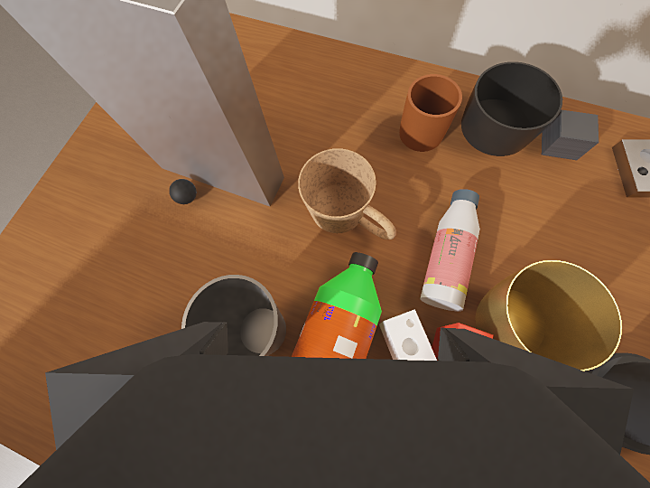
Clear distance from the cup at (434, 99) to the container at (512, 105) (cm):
2.0 cm
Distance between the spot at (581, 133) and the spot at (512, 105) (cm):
9.8 cm
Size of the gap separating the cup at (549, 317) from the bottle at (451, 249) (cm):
1.6 cm
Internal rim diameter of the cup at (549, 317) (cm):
8.9 cm
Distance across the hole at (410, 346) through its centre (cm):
1.7 cm
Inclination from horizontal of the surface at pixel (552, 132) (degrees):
90 deg
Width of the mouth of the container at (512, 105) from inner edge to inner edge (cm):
9.5 cm
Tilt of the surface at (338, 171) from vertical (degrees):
7 deg
